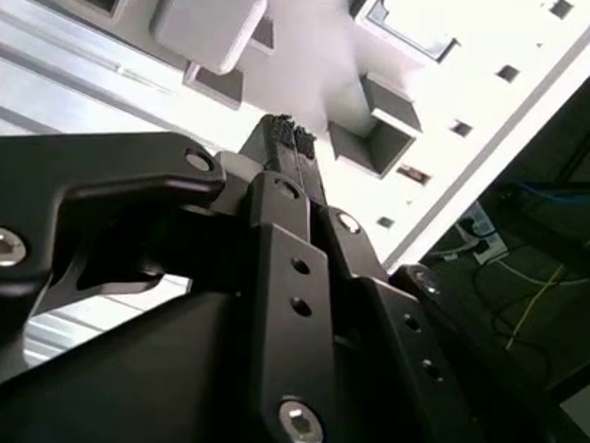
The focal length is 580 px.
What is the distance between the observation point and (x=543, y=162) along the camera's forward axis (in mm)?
1331

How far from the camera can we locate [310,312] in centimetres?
9.3

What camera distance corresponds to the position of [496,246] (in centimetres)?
146.8

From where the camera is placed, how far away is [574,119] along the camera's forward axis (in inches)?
49.94

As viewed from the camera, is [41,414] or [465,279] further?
[465,279]

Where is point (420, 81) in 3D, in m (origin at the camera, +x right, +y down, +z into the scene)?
(0.070, -0.079, 0.340)

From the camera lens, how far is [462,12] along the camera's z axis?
0.302 meters

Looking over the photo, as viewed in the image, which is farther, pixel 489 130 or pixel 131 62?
pixel 489 130

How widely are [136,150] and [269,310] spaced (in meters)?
0.045

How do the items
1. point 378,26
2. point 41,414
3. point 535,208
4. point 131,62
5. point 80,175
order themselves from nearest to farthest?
1. point 41,414
2. point 80,175
3. point 378,26
4. point 131,62
5. point 535,208

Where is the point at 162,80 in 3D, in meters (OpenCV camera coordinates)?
(-0.078, -0.082, 0.334)

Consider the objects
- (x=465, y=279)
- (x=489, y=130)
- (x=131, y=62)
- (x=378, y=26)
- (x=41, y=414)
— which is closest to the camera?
(x=41, y=414)

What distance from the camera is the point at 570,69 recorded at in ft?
1.135

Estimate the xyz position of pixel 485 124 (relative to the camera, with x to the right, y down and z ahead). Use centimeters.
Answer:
(11.4, -5.8, 36.4)

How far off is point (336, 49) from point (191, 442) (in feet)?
0.940

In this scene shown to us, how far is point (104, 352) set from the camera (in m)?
0.072

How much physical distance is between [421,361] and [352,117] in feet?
0.877

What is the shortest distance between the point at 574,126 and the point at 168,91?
45.53 inches

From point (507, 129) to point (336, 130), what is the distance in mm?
106

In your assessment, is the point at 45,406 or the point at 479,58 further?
the point at 479,58

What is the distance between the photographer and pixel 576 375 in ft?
5.812

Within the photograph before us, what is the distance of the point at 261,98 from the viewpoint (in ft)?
1.114

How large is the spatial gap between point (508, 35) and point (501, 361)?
0.259 m
